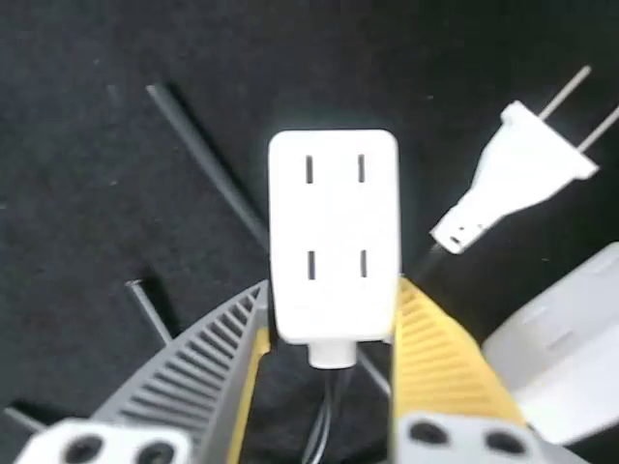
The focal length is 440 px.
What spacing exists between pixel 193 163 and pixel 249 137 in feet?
0.06

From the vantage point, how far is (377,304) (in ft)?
0.35

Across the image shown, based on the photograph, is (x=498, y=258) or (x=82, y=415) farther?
(x=82, y=415)

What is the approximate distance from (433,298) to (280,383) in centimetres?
5.3

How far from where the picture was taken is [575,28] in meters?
0.11

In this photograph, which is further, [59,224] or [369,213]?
[59,224]

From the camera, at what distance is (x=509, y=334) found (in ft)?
0.39

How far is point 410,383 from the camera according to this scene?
0.09 metres

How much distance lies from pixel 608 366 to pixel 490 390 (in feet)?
0.10

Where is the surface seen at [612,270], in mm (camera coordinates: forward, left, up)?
(108, -77, -11)

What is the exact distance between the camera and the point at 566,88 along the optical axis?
0.362ft

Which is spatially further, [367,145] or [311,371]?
[311,371]

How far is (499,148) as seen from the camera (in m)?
0.11

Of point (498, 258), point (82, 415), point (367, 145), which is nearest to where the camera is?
point (367, 145)

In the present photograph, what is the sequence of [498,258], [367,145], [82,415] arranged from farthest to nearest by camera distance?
[82,415]
[498,258]
[367,145]

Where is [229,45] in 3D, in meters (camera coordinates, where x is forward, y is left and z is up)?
(0.115, 0.018, 0.047)

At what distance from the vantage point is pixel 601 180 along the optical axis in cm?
11.6

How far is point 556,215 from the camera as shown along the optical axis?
0.389ft

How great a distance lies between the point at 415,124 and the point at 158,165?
2.79 inches

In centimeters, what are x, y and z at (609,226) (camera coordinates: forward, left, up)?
(11.8, -8.3, 0.0)

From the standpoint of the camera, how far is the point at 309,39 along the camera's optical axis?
113 mm

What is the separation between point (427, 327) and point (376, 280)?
0.64 inches

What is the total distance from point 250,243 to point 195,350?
1.47 inches
